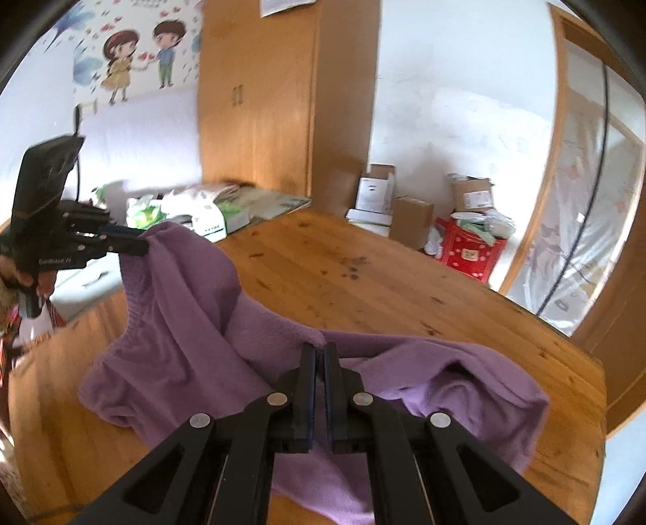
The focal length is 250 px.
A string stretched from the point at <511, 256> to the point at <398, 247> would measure 104cm.
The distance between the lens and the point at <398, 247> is 46cm.
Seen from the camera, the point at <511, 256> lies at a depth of 105cm.
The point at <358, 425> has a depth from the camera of 7cm.
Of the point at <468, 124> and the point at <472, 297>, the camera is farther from the point at <468, 124>.
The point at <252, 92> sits 87cm from the camera.
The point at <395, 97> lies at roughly 108cm from the camera.
